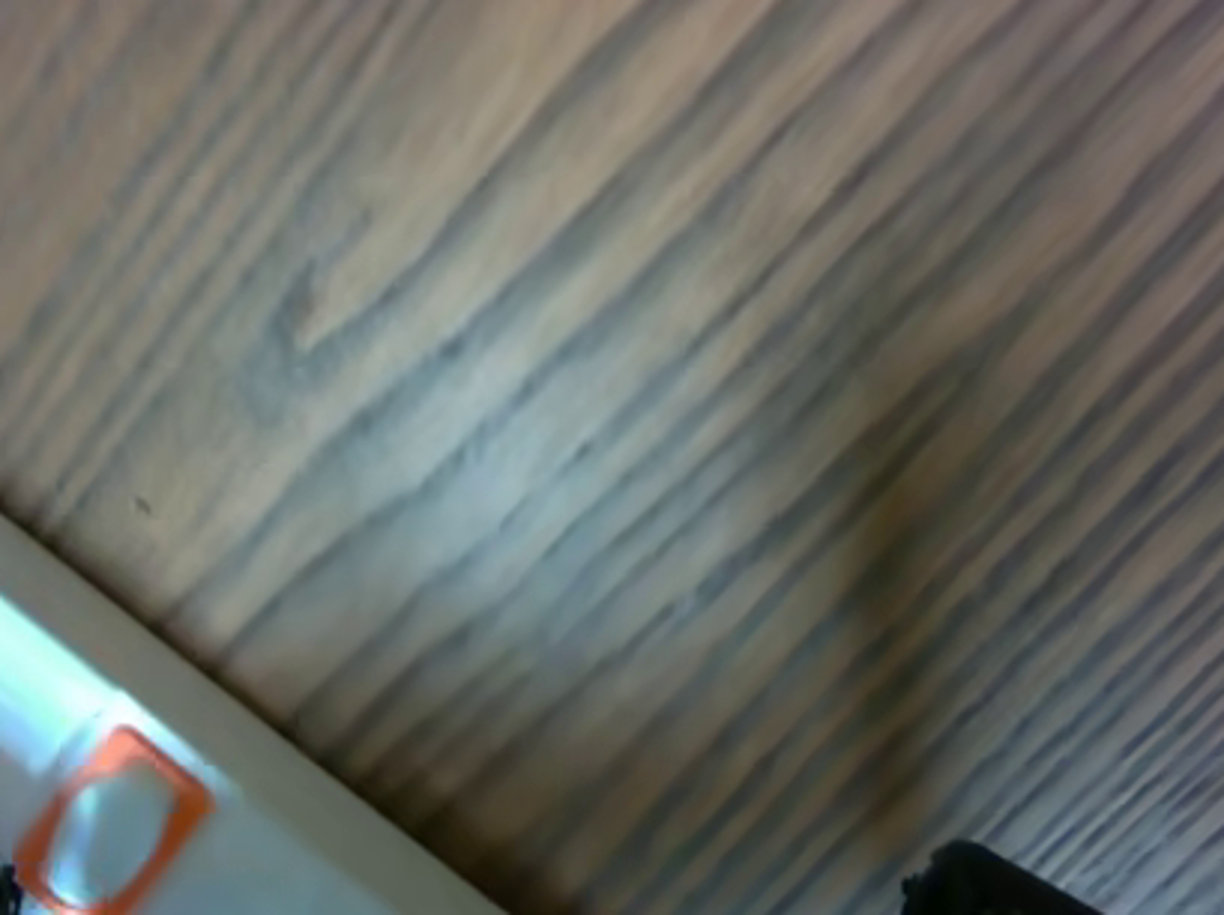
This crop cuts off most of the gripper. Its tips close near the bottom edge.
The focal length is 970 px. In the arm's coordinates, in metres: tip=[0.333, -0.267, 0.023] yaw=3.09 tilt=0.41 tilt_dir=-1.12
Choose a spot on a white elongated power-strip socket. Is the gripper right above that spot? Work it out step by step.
White elongated power-strip socket: pixel (300, 898)
Where the gripper would land: (531, 786)
Gap right in the image ~ -0.023 m
Gap up in the image ~ -0.008 m
Image right, in the arm's axes = (cos(yaw), sin(yaw)) = (cos(3.09), sin(3.09)) = (-0.999, 0.052)
Image up, in the arm's axes = (-sin(yaw), cos(yaw)) = (-0.052, -0.999)
Move = gap right * image right + gap up * image up = -0.023 * (-0.999, 0.052) + (-0.008) * (-0.052, -0.999) = (0.023, 0.007) m
New position = tip + move = (0.333, -0.267) + (0.023, 0.007) = (0.356, -0.260) m
Length of the move = sqrt(0.023**2 + 0.007**2) = 0.024 m
Lined up (within 0.02 m)? 0.024 >= 0.02, so no
